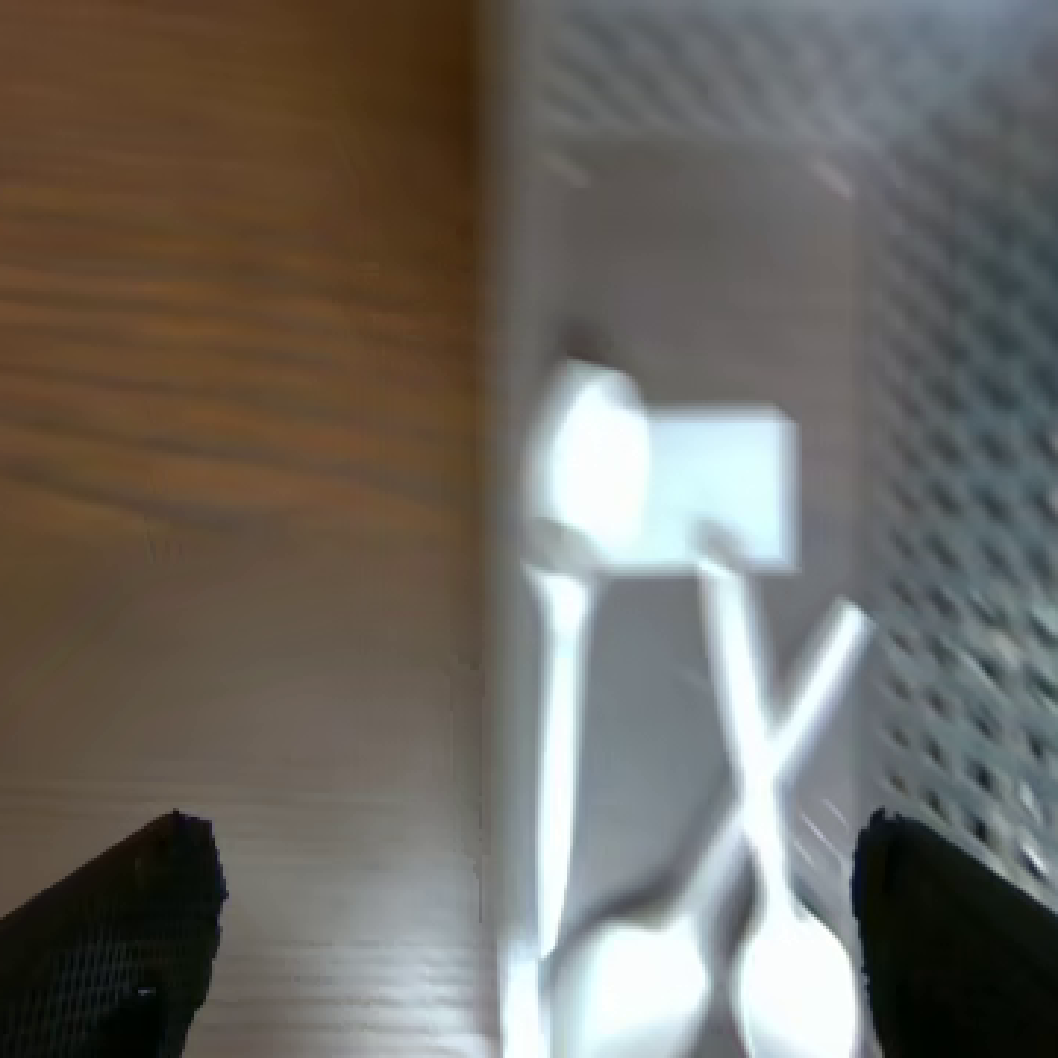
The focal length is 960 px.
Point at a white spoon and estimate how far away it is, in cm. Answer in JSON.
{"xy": [589, 454], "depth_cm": 27.0}
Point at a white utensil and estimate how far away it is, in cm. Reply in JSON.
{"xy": [633, 968], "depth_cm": 28.0}
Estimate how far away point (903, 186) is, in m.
0.256
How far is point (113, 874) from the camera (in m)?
0.079
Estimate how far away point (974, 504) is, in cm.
23.5
